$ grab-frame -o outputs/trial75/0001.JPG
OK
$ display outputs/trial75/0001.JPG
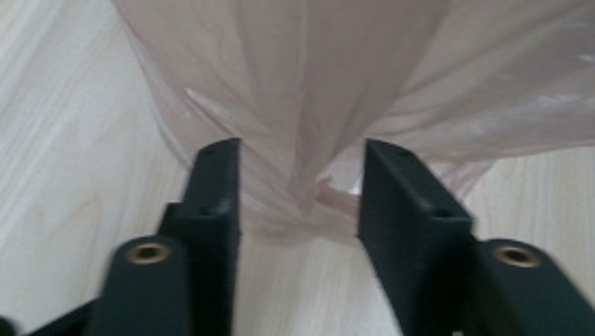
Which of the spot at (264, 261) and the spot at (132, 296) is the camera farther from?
the spot at (264, 261)
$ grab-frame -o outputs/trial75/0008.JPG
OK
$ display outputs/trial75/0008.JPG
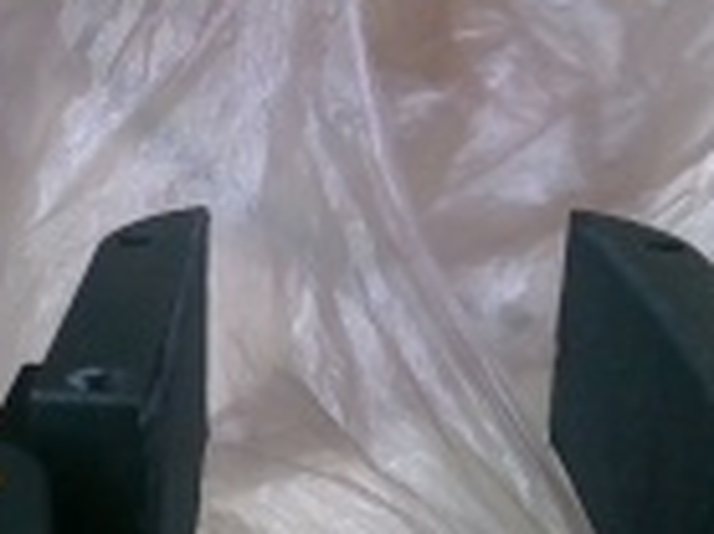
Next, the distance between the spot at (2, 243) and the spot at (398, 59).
11.2 centimetres
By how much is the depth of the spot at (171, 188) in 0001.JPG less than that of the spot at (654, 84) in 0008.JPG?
9.3 centimetres
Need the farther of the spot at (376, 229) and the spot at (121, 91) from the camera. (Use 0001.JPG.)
the spot at (121, 91)
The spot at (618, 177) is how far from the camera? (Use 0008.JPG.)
27.7 centimetres
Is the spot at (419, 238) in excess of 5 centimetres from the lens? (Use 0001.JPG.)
yep
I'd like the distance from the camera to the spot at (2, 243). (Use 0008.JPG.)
28.2 centimetres
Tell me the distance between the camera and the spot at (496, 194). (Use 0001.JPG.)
21.1 centimetres
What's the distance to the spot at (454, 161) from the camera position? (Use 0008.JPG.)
28.1 centimetres
